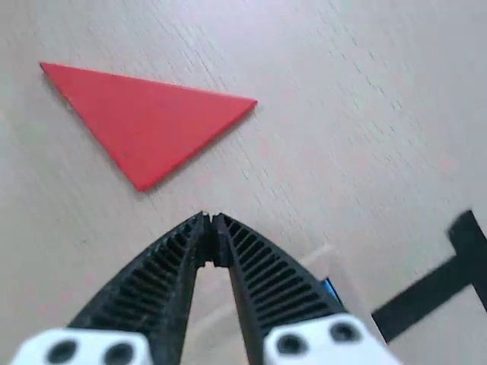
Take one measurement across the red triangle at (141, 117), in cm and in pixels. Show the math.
Real size: about 4.9 cm
Opposite edges: (130, 181), (148, 80)
Size in pixels = sqrt((148 - 130)^2 + (181 - 80)^2) = 103 px
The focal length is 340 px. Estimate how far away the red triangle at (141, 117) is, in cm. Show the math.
Distance = focal length * real size / size in pixels = 340 * 4.9 / 103 = 16.2 cm
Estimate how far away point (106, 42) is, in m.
0.17
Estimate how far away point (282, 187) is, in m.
0.17
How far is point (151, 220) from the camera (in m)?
0.16
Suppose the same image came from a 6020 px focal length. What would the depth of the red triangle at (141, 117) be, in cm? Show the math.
Distance = focal length * real size / size in pixels = 6020 * 4.9 / 103 = 286.4 cm
